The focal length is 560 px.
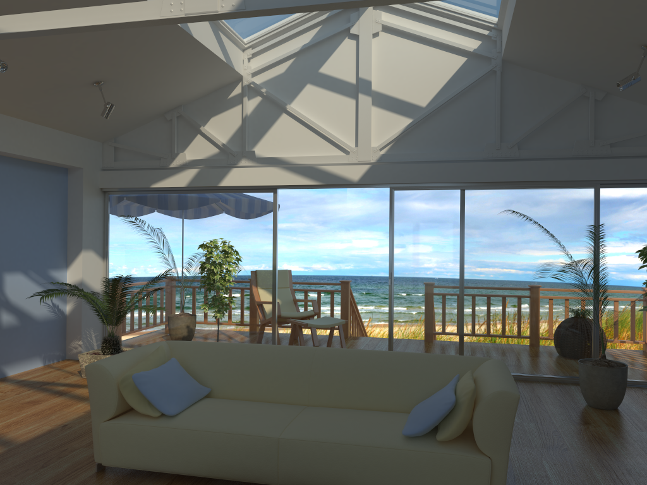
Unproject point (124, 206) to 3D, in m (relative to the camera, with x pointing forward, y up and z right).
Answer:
(6.77, 0.44, -2.41)

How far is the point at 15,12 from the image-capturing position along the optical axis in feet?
13.0

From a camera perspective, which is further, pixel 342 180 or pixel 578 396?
pixel 342 180

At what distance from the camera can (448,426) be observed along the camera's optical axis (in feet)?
9.32

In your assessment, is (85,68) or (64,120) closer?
(85,68)

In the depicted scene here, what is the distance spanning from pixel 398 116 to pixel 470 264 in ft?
5.71

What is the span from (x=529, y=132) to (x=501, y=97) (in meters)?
0.47

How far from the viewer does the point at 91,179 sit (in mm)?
6562

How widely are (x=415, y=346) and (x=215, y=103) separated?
139 inches

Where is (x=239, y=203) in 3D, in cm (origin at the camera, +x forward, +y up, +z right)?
(642, 45, -96)

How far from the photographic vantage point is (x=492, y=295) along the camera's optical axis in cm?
573

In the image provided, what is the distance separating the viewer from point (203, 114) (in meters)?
6.51

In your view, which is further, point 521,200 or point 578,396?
point 521,200

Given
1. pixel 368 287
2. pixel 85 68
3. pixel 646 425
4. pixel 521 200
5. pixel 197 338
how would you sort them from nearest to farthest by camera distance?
pixel 646 425 < pixel 85 68 < pixel 521 200 < pixel 197 338 < pixel 368 287

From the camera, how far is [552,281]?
5.60 meters

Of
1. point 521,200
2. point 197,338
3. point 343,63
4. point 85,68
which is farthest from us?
point 197,338

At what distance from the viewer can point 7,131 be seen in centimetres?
533

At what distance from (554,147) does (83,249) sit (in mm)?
5241

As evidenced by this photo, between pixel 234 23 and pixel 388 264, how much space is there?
25.2ft

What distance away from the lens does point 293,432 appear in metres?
3.02

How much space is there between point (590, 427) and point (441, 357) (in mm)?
1533

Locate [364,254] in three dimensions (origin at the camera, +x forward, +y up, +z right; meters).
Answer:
(12.65, -0.28, 0.92)

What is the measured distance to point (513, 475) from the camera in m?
3.31
